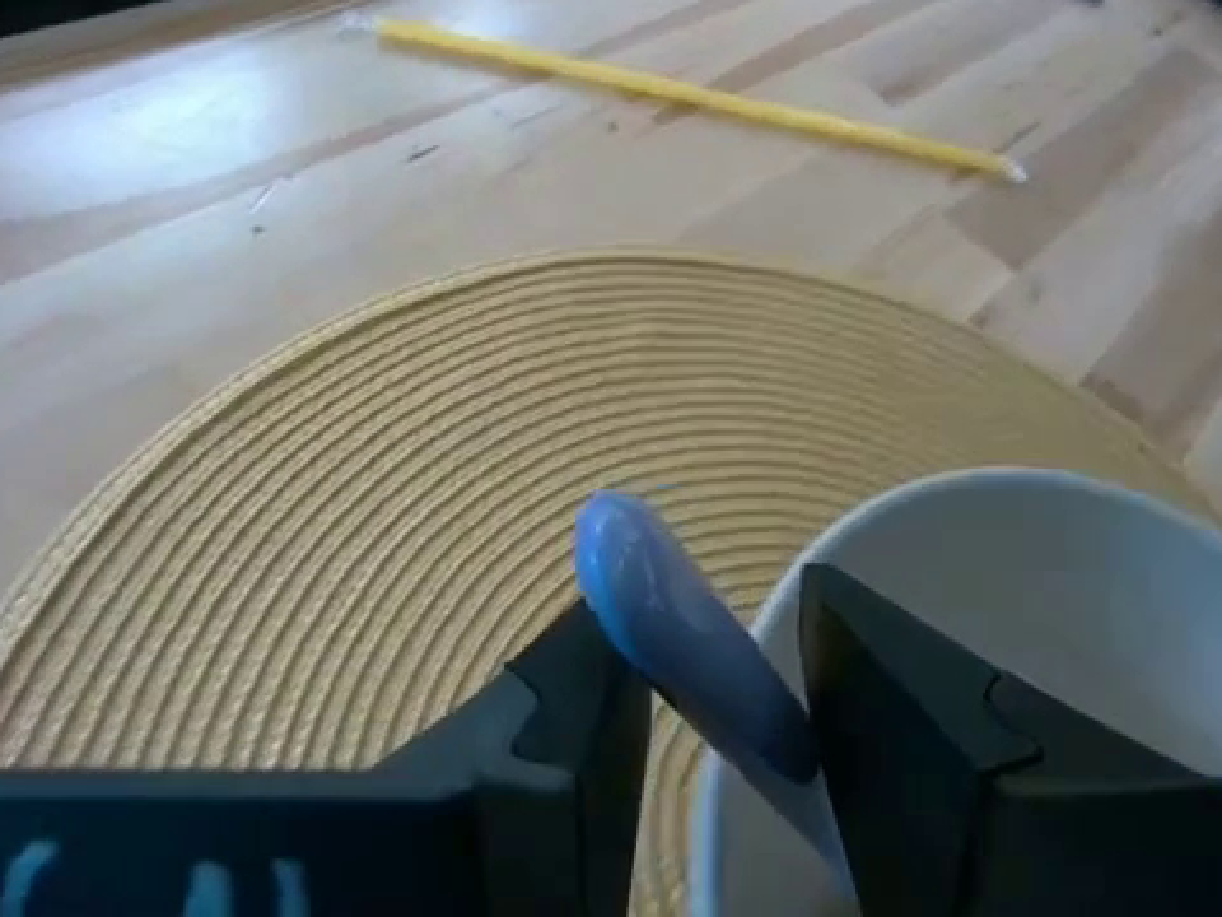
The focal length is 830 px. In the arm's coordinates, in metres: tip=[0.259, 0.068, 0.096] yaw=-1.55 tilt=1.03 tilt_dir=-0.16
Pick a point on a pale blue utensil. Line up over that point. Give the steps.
Pale blue utensil: pixel (670, 625)
Where the gripper would land: (575, 823)
Offset right in the picture: about -0.017 m (as if seen from straight overhead; perspective puts the point's pixel right of the landing spot)
Offset up in the picture: about -0.017 m (as if seen from straight overhead; perspective puts the point's pixel above the landing spot)
Picture right, in the arm's axes = (cos(yaw), sin(yaw)) = (cos(-1.55), sin(-1.55)) = (0.021, -1.000)
Picture up, in the arm's axes = (-sin(yaw), cos(yaw)) = (1.000, 0.021)
Move = offset right * picture right + offset up * picture up = -0.017 * (0.021, -1.000) + (-0.017) * (1.000, 0.021) = (-0.017, 0.017) m
New position = tip + move = (0.259, 0.068) + (-0.017, 0.017) = (0.242, 0.085) m
Length of the move = sqrt((-0.017)^2 + 0.017^2) = 0.024 m
Lined up before moving (within 0.02 m)? 0.024 >= 0.02, so no
